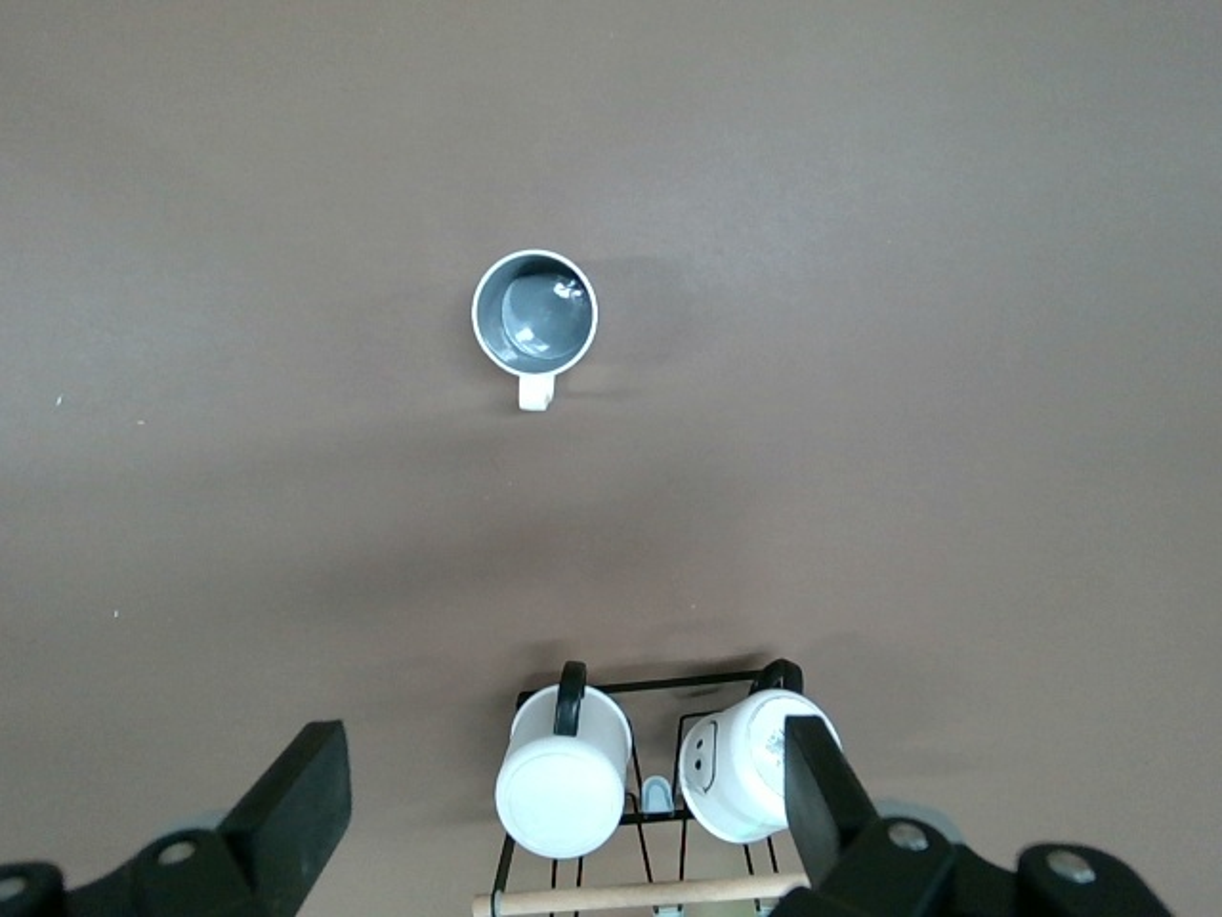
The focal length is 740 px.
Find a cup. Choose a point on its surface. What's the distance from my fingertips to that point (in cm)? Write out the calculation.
Where the fingertips would meet: pixel (567, 730), depth ≈ 16.4 cm
Cup: pixel (569, 734), depth ≈ 50.6 cm
Forward = object depth − fingertip depth = 50.6 − 16.4 = 34.2 cm
Right of the fingertips ≈ -2.1 cm
Down from the fingertips ≈ 12.8 cm
Straight-line distance = √(forward² + right² + down²) = √(34.2² + (-2.1)² + 12.8²) = 36.6 cm
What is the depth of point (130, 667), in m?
0.644
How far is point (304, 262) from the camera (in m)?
0.573
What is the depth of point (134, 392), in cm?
59.6
